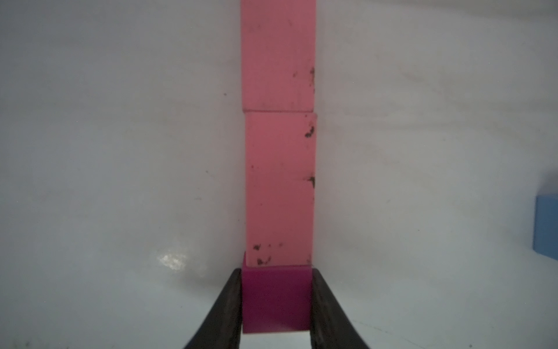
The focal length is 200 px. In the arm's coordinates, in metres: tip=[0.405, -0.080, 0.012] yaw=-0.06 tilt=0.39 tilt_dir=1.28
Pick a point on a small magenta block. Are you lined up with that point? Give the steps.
Small magenta block: pixel (276, 297)
Where the gripper would land: (276, 280)
Error right in the image ≈ -0.002 m
Error up in the image ≈ 0.003 m
Image right, in the arm's axes = (cos(yaw), sin(yaw)) = (cos(-0.06), sin(-0.06)) = (0.998, -0.060)
Image up, in the arm's axes = (-sin(yaw), cos(yaw)) = (0.060, 0.998)
Move = error right · image right + error up · image up = -0.002 · (0.998, -0.060) + 0.003 · (0.060, 0.998) = (-0.002, 0.003) m
New position = tip + move = (0.405, -0.080) + (-0.002, 0.003) = (0.403, -0.077) m
Distance to move = √((-0.002)² + 0.003²) = 0.004 m
Lined up (within 0.02 m)? 0.004 < 0.02, so yes
